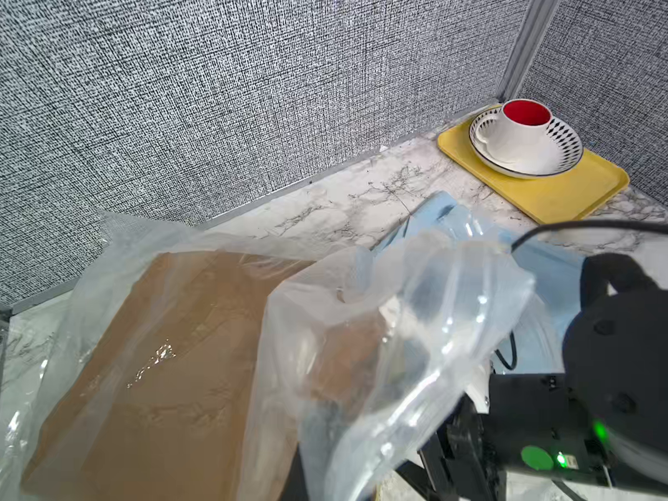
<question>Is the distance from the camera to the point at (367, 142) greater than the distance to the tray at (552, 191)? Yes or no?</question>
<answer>yes</answer>
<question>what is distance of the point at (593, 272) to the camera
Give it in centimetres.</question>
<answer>That's 15.8 cm.</answer>
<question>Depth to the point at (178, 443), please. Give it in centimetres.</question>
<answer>It's roughly 22.0 cm from the lens.</answer>
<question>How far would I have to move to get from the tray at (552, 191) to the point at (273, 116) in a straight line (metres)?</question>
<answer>Looks like 0.533 m.</answer>
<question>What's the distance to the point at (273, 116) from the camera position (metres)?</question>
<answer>Roughly 0.507 m from the viewpoint.</answer>
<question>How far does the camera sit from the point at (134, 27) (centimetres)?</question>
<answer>Roughly 34.1 cm from the viewpoint.</answer>
